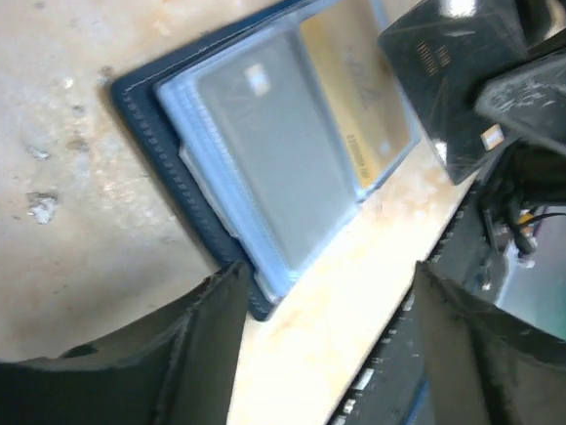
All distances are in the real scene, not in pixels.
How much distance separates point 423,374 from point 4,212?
0.264 metres

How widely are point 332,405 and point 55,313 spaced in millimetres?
148

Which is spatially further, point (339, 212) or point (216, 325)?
point (339, 212)

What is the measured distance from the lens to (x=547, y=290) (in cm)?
52.0

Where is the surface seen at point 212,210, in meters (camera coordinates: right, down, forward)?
(-0.025, -0.001, 0.156)

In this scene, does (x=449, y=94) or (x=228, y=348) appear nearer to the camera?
(x=228, y=348)

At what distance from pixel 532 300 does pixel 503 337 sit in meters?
0.474

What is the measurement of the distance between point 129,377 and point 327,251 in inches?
5.74

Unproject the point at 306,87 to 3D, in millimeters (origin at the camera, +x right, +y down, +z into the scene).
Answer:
(11, -53, 180)

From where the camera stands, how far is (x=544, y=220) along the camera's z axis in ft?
1.623

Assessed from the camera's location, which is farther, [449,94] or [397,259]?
[397,259]

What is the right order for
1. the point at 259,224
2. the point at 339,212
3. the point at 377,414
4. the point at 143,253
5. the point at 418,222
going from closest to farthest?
the point at 143,253 < the point at 259,224 < the point at 339,212 < the point at 377,414 < the point at 418,222

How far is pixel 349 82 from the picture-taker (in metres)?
0.201

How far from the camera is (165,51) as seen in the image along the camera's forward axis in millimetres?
148

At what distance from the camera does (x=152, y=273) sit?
0.483ft

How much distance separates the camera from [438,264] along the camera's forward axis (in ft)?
0.973

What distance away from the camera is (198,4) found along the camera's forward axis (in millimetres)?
156

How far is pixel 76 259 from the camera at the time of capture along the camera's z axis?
0.131m

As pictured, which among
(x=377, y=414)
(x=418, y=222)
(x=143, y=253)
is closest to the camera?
(x=143, y=253)

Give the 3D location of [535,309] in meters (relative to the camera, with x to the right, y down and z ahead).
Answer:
(0.308, 0.119, 0.482)

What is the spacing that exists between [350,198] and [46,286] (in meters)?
0.129

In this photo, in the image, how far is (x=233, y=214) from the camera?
158 mm

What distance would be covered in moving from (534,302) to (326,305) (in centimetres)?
39.0
